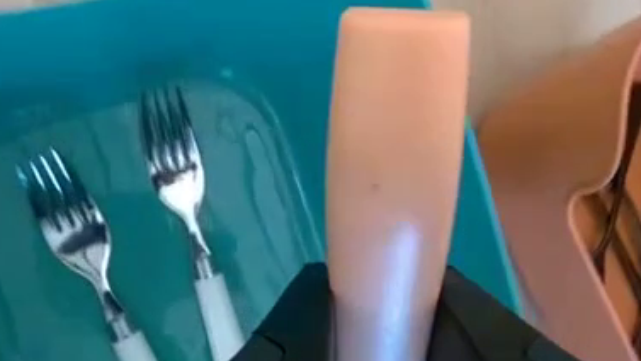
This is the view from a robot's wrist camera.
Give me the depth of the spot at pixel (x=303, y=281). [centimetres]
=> About 9.5 cm from the camera.
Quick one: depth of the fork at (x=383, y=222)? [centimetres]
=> Roughly 8.3 cm from the viewpoint.
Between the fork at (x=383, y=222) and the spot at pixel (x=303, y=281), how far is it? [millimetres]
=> I get 20 mm.
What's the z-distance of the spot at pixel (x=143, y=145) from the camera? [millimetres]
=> It's about 251 mm away.
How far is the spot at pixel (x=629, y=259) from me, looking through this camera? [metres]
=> I'd say 0.340 m.
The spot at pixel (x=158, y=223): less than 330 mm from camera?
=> yes
